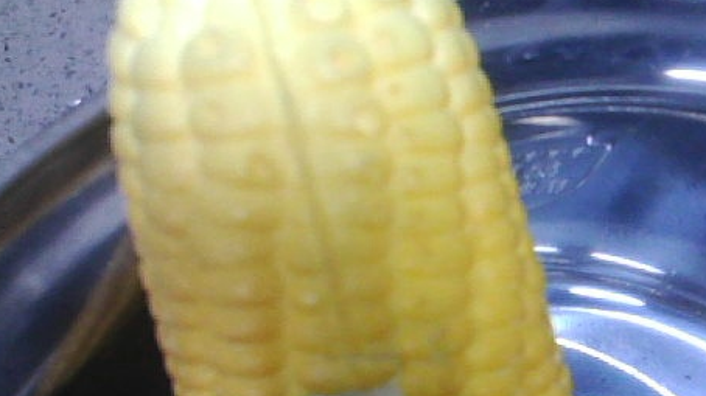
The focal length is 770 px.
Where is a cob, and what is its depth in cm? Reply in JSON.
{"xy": [341, 272], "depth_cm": 7.5}
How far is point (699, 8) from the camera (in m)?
0.127
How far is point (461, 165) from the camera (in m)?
0.078
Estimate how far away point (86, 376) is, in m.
0.122
